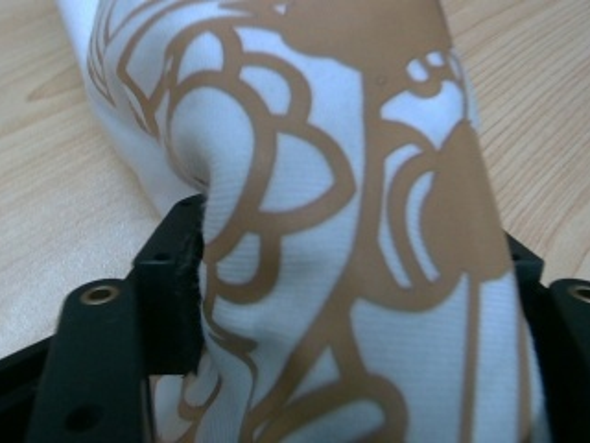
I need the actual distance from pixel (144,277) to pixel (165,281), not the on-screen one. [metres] 0.004 m
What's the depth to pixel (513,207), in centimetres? 14.9 cm
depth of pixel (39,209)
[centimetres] 12.7 cm
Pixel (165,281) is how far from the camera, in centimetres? 7.2 cm
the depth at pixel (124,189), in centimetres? 13.4 cm
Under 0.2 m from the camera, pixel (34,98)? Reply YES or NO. YES
